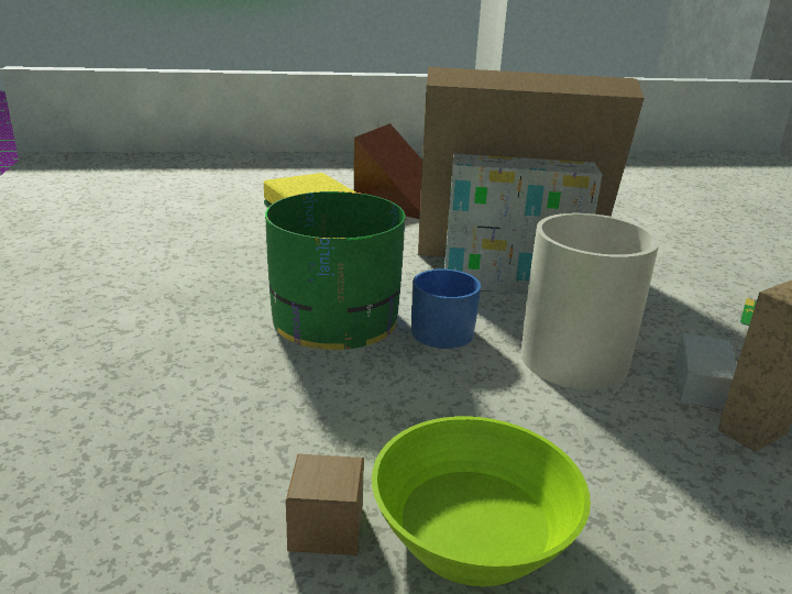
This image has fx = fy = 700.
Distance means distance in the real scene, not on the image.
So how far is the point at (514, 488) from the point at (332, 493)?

4 in

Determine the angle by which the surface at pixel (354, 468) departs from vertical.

89°

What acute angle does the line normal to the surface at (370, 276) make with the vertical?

89°

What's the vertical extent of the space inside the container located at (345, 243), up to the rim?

3 in

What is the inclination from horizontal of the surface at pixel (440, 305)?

89°

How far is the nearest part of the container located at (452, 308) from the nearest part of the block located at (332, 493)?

7 in

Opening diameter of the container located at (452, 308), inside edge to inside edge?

2 in

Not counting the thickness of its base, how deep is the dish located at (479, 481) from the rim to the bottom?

1 in

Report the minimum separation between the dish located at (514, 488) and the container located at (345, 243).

5 in

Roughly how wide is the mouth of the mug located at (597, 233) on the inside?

3 in

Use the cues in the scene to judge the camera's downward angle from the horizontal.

26°

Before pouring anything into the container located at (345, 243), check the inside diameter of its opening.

4 in

